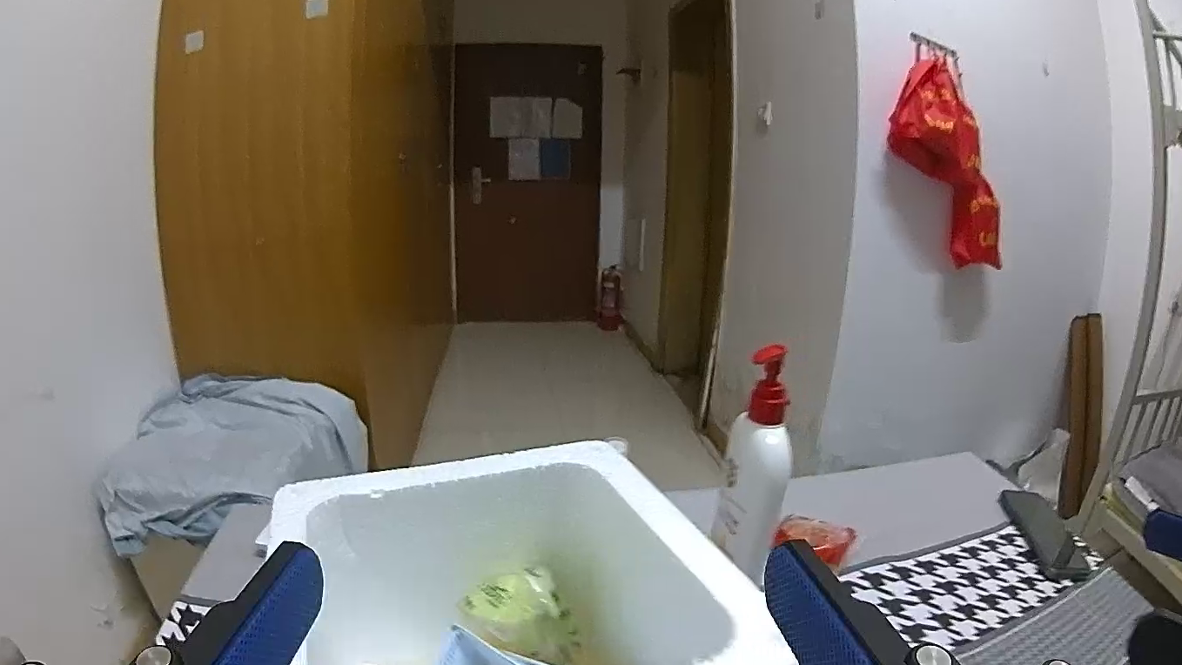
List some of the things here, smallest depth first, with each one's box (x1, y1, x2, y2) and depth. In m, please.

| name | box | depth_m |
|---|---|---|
| white pump bottle | [711, 345, 792, 586] | 0.340 |
| red plastic package | [772, 515, 857, 570] | 0.404 |
| red bag | [888, 57, 1001, 269] | 0.966 |
| grey cloth | [97, 374, 367, 556] | 1.059 |
| red fire extinguisher | [597, 265, 622, 331] | 3.766 |
| brown door | [453, 44, 602, 321] | 3.770 |

